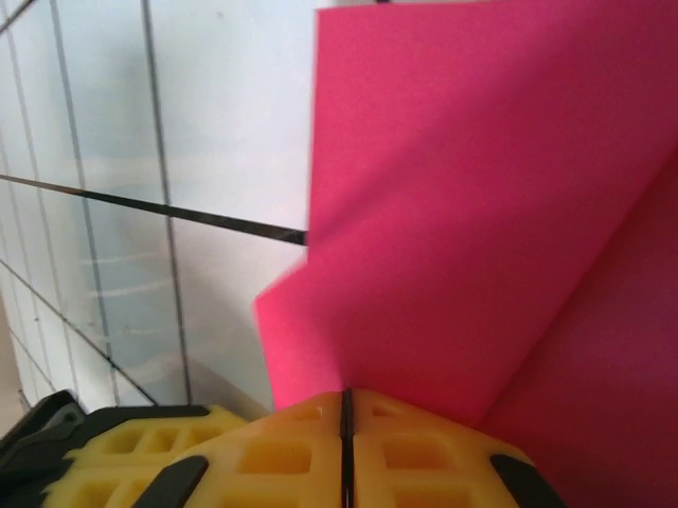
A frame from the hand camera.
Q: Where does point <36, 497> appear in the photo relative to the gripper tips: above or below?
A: In the photo, point <36, 497> is below the gripper tips.
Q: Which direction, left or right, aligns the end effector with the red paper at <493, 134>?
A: I'd say right.
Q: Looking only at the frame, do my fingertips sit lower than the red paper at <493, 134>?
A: Yes.
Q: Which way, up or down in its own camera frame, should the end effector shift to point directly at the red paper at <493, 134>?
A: Up.
